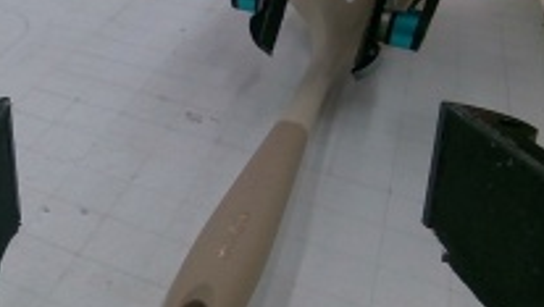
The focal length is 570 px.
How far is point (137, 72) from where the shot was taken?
11.02 inches

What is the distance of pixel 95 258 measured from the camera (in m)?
0.188

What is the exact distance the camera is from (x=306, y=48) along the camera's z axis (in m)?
0.322

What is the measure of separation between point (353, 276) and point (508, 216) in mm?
119

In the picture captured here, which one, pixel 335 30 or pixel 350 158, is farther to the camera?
pixel 335 30

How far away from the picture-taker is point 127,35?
307 millimetres

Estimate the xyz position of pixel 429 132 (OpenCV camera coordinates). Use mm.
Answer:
(70, -10, 275)

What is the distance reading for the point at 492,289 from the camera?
0.300 ft

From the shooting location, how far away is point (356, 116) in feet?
0.908

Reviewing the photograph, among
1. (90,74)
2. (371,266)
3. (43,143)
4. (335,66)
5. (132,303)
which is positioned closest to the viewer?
(132,303)

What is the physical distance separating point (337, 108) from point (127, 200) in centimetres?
11.6

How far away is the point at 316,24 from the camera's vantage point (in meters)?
0.315

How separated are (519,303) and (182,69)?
22.4 cm

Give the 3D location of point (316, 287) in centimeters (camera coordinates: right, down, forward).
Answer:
(1.3, 4.3, 19.6)

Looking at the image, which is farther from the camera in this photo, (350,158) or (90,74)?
(90,74)

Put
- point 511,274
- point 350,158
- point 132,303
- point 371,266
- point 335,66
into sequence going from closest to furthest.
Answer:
point 511,274 → point 132,303 → point 371,266 → point 350,158 → point 335,66

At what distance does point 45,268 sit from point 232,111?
11.6cm

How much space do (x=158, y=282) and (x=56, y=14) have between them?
20.1 centimetres

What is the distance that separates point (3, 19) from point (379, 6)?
206mm

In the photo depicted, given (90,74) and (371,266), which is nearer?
(371,266)

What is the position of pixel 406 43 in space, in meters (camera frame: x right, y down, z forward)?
(0.055, -0.047, 0.249)

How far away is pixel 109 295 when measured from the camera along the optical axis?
0.585ft

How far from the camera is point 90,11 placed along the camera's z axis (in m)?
0.323
